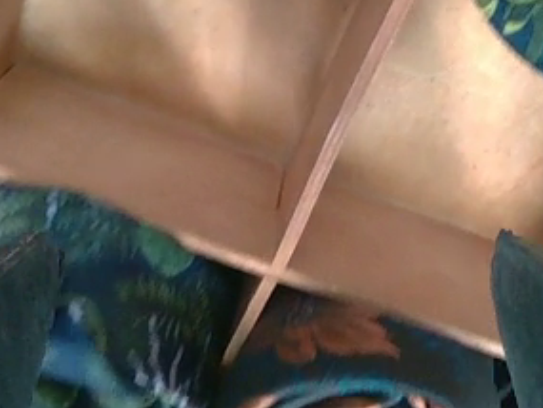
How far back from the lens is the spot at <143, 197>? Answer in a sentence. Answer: The distance between the lens and the spot at <143, 197> is 17.9 centimetres.
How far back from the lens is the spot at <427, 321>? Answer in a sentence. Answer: The distance between the lens and the spot at <427, 321> is 18.0 centimetres.
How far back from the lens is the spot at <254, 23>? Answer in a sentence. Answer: The distance between the lens and the spot at <254, 23> is 19.2 centimetres.
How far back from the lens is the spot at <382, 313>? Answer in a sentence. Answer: The distance between the lens and the spot at <382, 313> is 18.0 centimetres.
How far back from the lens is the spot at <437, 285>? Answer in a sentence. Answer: The distance between the lens and the spot at <437, 285> is 19.3 centimetres.
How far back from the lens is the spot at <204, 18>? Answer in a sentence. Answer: The distance between the lens and the spot at <204, 18> is 19.3 centimetres.
